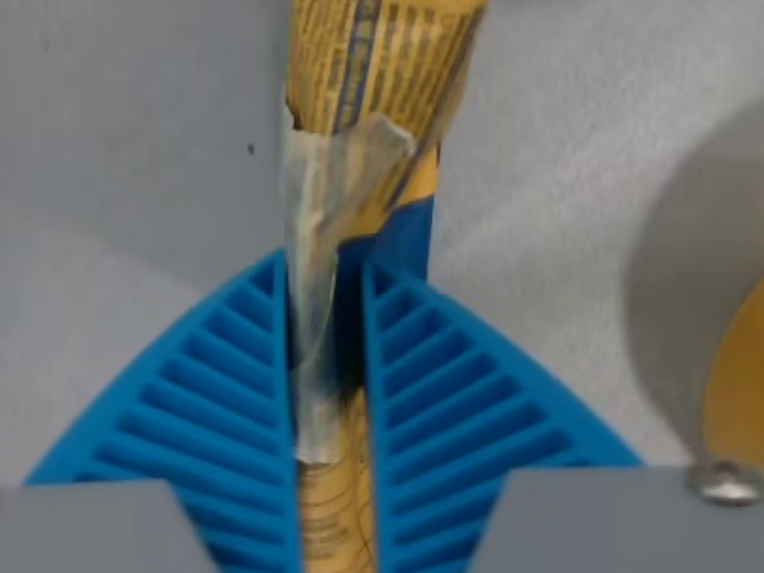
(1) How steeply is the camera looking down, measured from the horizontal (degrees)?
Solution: 66
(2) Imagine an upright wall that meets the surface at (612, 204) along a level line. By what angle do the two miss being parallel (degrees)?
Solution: 90
